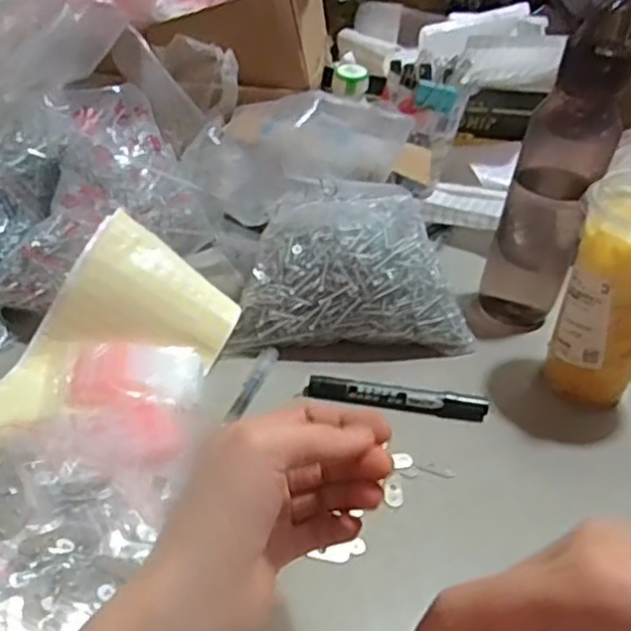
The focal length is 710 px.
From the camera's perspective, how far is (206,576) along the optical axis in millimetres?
265

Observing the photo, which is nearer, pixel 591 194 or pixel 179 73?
pixel 591 194

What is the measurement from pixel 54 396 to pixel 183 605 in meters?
0.27

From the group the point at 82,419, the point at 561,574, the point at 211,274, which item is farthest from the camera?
the point at 211,274

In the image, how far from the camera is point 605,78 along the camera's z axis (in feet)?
1.82

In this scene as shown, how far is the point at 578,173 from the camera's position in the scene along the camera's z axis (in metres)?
0.58

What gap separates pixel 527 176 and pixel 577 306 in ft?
0.40

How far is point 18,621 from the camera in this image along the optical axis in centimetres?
31.9

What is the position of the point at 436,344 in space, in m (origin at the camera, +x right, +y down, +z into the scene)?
(0.098, 0.025, 0.591)

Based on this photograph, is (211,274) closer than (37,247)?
No

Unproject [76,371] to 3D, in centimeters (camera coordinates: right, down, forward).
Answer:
(-17.5, 4.1, 50.5)

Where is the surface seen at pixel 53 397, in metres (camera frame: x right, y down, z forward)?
(-0.187, 0.059, 0.490)

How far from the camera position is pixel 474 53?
817mm

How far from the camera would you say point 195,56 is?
695 mm

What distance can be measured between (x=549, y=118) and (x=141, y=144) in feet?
1.11

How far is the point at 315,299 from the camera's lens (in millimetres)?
554

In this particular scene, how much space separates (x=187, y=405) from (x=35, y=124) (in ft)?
1.04

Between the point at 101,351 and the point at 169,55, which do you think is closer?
the point at 101,351

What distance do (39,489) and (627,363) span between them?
16.93 inches

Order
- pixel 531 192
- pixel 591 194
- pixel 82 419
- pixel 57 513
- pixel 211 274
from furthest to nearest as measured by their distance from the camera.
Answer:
pixel 211 274 → pixel 531 192 → pixel 591 194 → pixel 82 419 → pixel 57 513

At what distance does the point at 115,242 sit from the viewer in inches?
20.77

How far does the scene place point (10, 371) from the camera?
0.51 meters

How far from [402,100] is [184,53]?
234 millimetres
